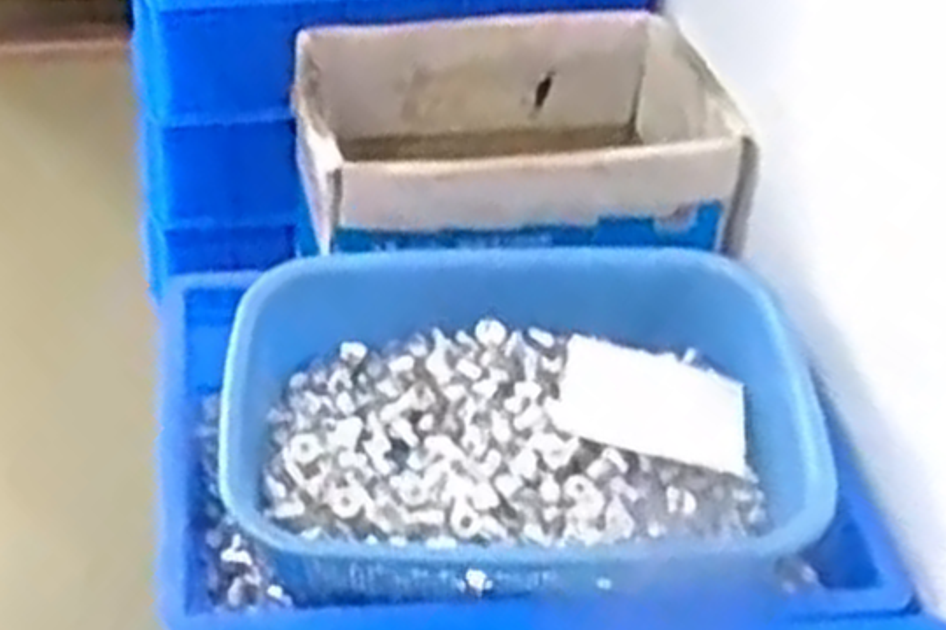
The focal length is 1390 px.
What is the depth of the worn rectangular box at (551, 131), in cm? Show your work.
Edges: (295, 148), (755, 148)
True size ~ 34.9 cm
Size in pixels = 755 - 295 = 460 px
Depth = focal length * true size / size in pixels = 1390 * 34.9 / 460 = 105.5 cm
